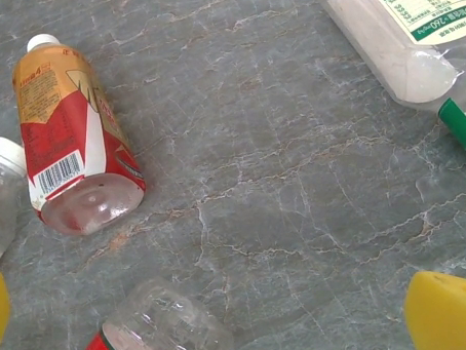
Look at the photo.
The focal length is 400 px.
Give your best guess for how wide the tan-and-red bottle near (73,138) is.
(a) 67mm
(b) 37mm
(a)

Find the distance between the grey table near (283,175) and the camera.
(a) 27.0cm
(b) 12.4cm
(a)

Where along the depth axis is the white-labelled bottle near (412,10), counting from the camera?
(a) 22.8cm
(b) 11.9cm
(a)

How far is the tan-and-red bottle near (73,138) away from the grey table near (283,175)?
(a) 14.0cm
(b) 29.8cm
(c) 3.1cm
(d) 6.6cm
(a)

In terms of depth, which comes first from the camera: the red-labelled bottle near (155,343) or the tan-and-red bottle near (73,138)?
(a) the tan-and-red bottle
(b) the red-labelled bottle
(b)

